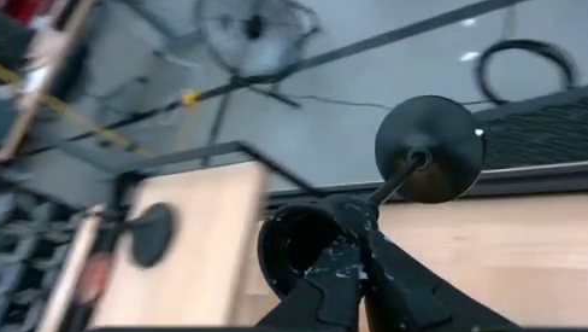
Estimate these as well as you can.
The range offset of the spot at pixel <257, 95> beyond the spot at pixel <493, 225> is 192.6 cm.
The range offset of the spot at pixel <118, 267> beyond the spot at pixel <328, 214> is 31.9 cm.
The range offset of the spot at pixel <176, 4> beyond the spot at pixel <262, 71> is 132.4 cm.
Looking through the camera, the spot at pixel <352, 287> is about 7.0 cm away.
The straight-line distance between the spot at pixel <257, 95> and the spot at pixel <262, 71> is 22.4 cm.
